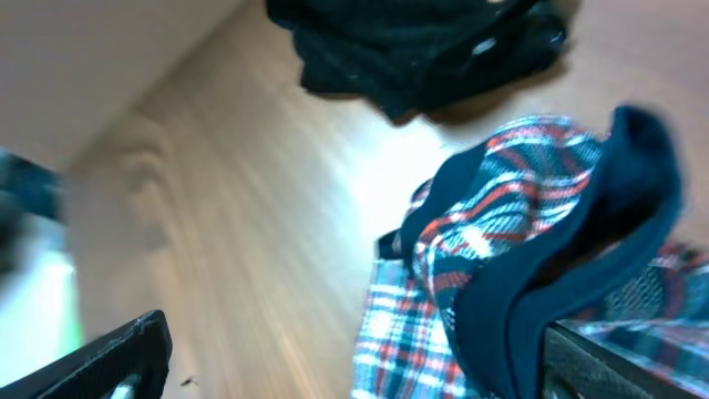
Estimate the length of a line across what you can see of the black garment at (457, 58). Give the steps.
Real size ≈ 28.1 cm
Edge pixels: (301, 58), (555, 58)
Apparent size = 555 − 301 = 254 px
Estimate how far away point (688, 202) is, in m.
0.272
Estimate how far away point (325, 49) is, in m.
0.424
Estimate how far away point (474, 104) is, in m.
0.378
